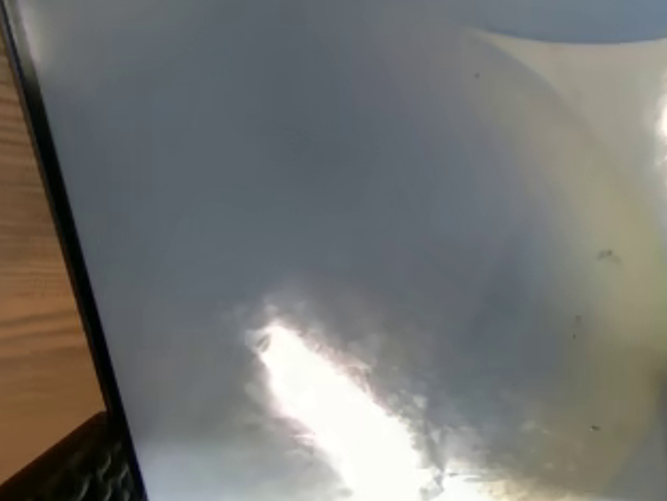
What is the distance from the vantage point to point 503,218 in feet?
0.234

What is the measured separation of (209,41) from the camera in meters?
0.064

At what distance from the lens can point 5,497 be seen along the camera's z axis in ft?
0.262

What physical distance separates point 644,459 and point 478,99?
0.182ft

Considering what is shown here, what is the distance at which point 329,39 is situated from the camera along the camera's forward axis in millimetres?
62

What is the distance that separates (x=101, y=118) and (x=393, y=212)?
3.0 cm

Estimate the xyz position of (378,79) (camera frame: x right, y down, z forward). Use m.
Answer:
(0.004, -0.016, 0.064)

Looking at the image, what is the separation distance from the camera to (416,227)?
2.85 inches

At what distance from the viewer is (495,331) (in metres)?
0.079

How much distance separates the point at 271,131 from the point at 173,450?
0.046 metres

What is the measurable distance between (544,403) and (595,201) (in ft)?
0.094

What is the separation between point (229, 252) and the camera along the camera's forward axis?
0.244 ft

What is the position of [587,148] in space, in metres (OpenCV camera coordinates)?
(0.025, -0.010, 0.066)

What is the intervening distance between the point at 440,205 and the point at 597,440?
0.040m

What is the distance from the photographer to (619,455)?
89 mm

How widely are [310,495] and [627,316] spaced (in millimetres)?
48

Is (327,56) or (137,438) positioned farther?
(137,438)

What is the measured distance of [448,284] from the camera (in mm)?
76

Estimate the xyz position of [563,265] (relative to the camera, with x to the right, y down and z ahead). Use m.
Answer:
(0.025, 0.002, 0.074)

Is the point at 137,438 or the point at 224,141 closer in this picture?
the point at 224,141
